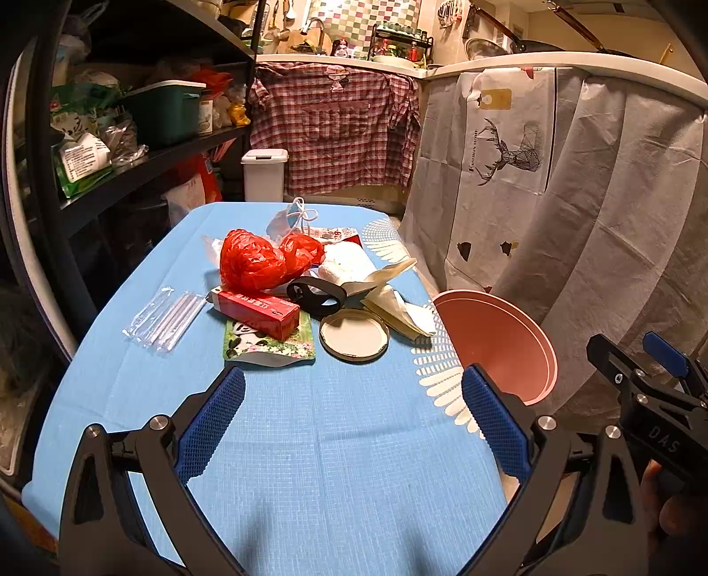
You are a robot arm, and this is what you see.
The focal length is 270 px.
From where the picture was taken, the spot at (502,142) is about 52.6 cm away.
The camera sees the spot at (346,418) at a depth of 22.4 cm.
The spot at (515,343) appears at a camera distance of 45.2 cm.
In this photo, of the spot at (193,118) and the spot at (323,400), the more distant one is the spot at (193,118).
Measured from the camera, the spot at (389,322) is 32.4 cm away.
Seen from the camera, the spot at (327,208) lies at a depth of 61.5 cm.
The Euclidean distance from the spot at (502,142) to the spot at (327,208) measures 46.8 cm.
